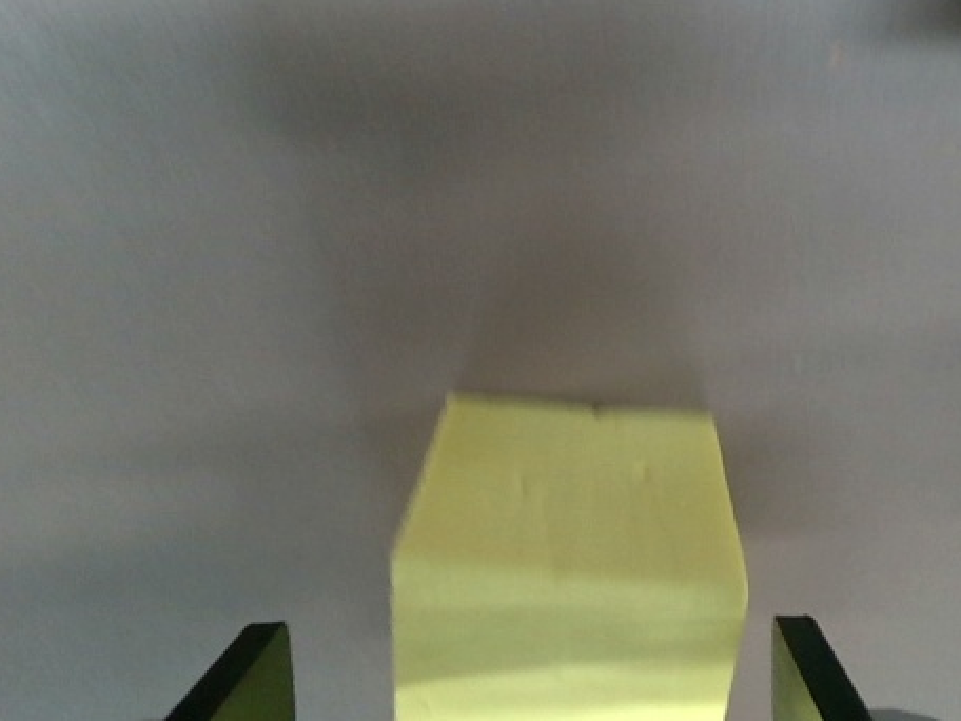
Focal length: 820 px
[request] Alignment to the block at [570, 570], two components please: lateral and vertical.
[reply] Right 0.8 cm, then up 2.1 cm
